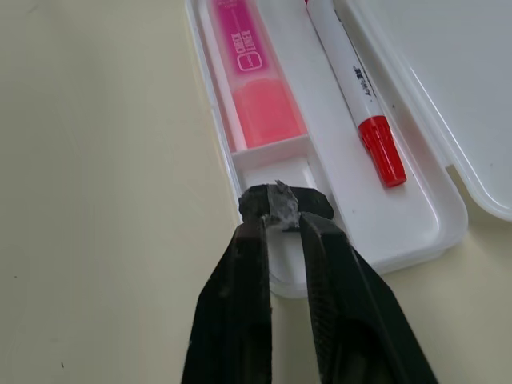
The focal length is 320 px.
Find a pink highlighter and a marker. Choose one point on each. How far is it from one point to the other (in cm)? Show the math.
Pink highlighter: at (267, 110), depth ≈ 14.6 cm
Marker: at (369, 118), depth ≈ 14.5 cm
Gap across the image ≈ 4.7 cm
Depth gap = 14.6 − 14.5 = 0.1 cm
Total distance = √(gap across the image² + depth gap²) = √(4.7² + 0.1²) = 4.7 cm
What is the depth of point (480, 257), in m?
0.127
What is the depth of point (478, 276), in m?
0.124
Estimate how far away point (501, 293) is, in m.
0.122
